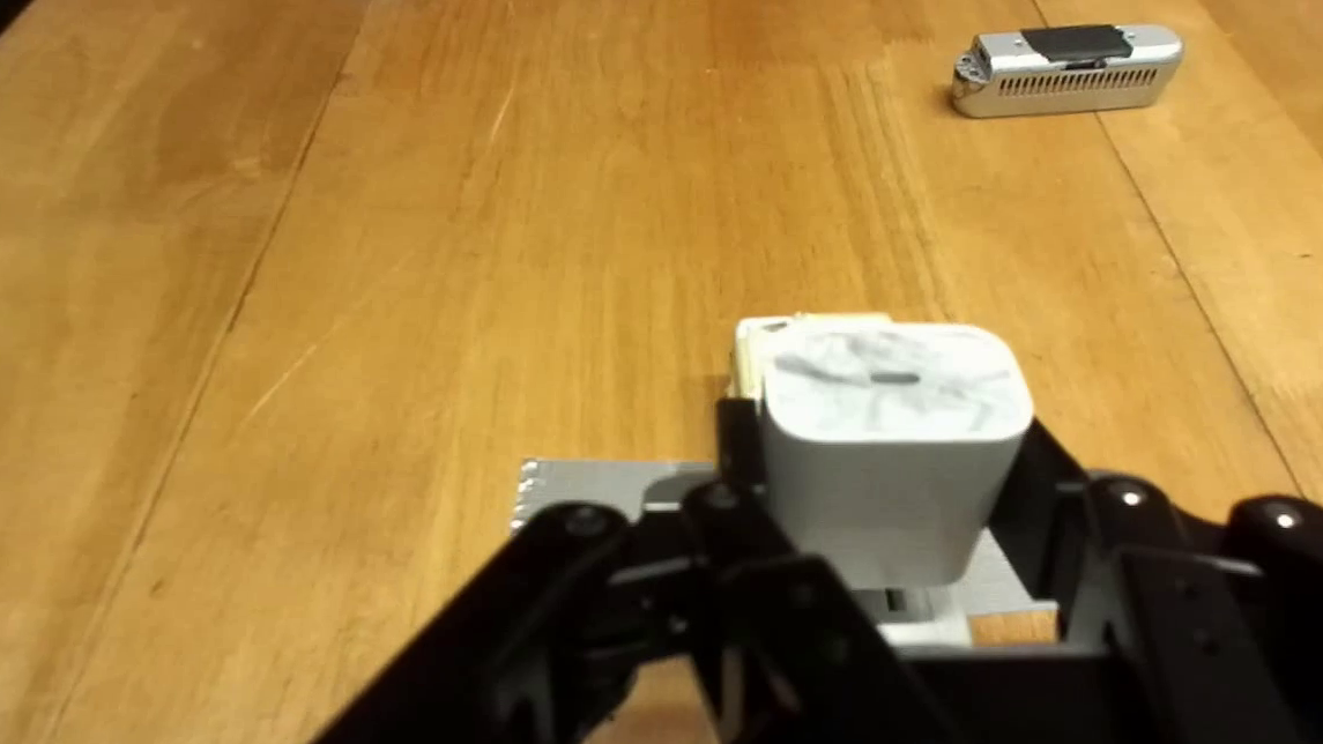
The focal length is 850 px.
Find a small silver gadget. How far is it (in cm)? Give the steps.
Position in the image: (1072, 67)
Opposite edges: (953, 77), (1180, 61)
Size in pixels = √((1180 - 953)² + (77 - 61)²) = 228 px
Physical size ≈ 8.8 cm
Depth = focal length × physical size / size in pixels = 850 × 8.8 / 228 = 32.8 cm
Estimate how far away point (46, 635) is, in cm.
20.2
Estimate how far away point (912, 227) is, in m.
0.299
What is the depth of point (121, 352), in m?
0.257
